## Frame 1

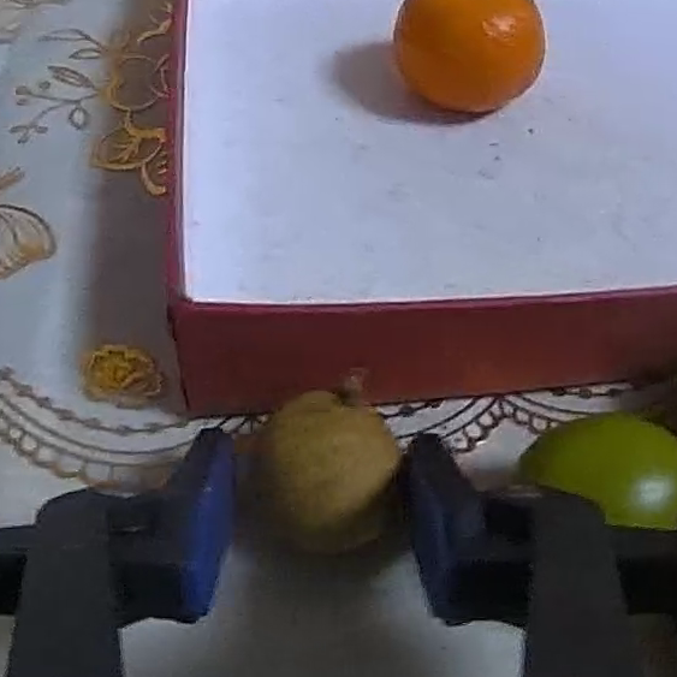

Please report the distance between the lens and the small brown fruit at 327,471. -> 13.6 cm.
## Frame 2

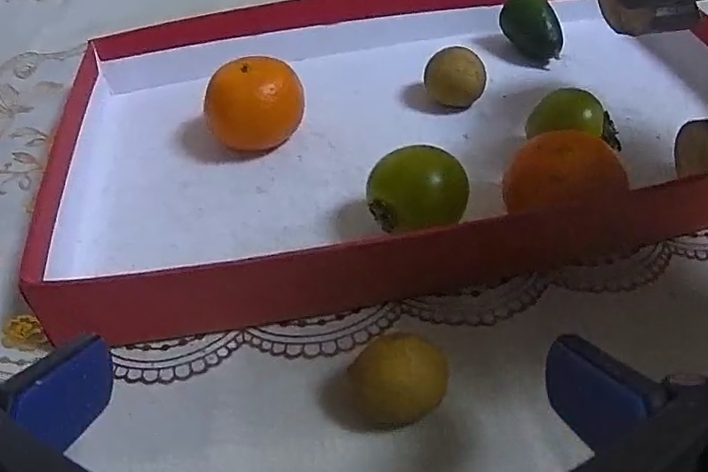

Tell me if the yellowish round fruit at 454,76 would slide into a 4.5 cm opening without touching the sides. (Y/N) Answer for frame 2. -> Y.
